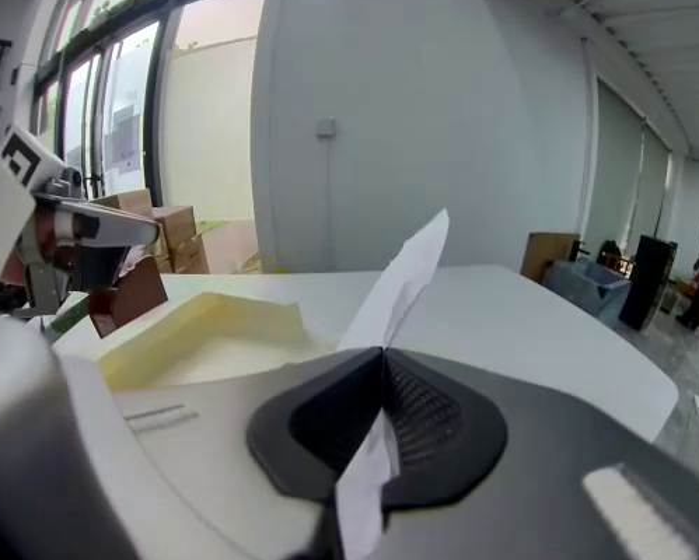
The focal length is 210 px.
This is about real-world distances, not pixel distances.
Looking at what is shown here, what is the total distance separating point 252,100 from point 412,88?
788mm

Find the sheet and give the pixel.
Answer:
(409, 272)

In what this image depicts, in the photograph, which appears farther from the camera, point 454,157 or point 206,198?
point 206,198

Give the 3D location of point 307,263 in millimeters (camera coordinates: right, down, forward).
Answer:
(-230, -85, 1160)

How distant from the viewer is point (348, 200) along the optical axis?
101.3 cm

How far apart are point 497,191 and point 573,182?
0.777 metres

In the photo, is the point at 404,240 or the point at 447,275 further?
the point at 404,240

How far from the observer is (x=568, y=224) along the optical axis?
1.058 metres

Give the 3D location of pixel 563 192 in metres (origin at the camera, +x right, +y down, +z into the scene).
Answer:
(1.511, -0.576, 0.952)

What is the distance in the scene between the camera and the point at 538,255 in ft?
3.764

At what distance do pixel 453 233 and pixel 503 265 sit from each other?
487 mm

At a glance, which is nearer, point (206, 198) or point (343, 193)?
point (343, 193)

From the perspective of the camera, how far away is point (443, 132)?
2.766ft

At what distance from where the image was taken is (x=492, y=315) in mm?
377

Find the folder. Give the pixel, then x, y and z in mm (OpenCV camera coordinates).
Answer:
[206,331], at (-260, 98, 361)

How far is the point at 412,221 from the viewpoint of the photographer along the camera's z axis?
106.0cm

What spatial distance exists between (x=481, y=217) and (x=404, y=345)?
3.563ft

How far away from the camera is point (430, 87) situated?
0.737 meters

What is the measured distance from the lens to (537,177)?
3.018 feet
